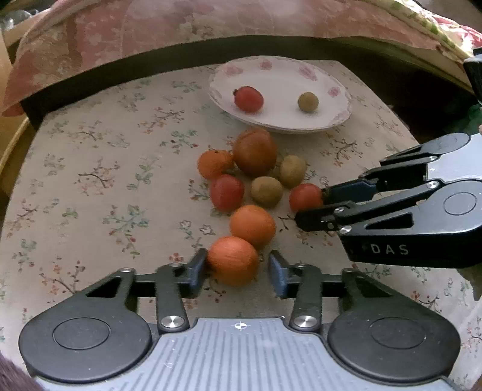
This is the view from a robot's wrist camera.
Does the small red tomato at 226,189 come in narrower than 6.7 cm? Write 1 for yes and 0 for no.

1

Considering only the image's vertical axis, to reach the small red tomato at 226,189, which way does the plate at 282,79 need to move?

Down

Which way does the plate at 282,79 need to move relative to the camera to reach the small red tomato at 226,189, farther or closer?

Closer

